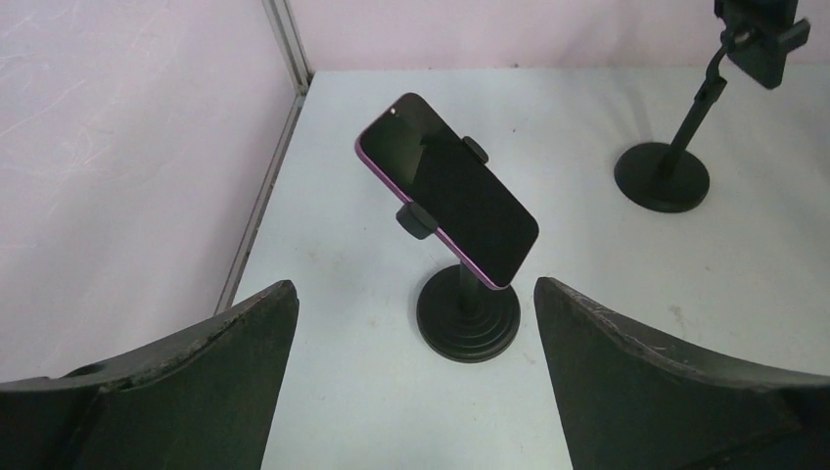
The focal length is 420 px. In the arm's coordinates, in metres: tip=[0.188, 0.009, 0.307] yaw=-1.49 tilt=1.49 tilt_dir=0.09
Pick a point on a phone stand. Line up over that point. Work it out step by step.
Phone stand: pixel (468, 315)
Where the gripper would land: (442, 437)
Offset right in the picture ≈ 0.032 m
Offset up in the picture ≈ 0.116 m
Picture right, in the arm's axes = (cos(yaw), sin(yaw)) = (cos(-1.49), sin(-1.49)) = (0.081, -0.997)
Picture up, in the arm's axes = (-sin(yaw), cos(yaw)) = (0.997, 0.081)
Move = offset right × picture right + offset up × picture up = 0.032 × (0.081, -0.997) + 0.116 × (0.997, 0.081) = (0.118, -0.023) m
Goal = tip + move = (0.188, 0.009) + (0.118, -0.023) = (0.306, -0.014) m
Length of the move = √(0.118² + (-0.023)²) = 0.120 m
Lined up already (within 0.02 m)? 0.120 ≥ 0.02, so no
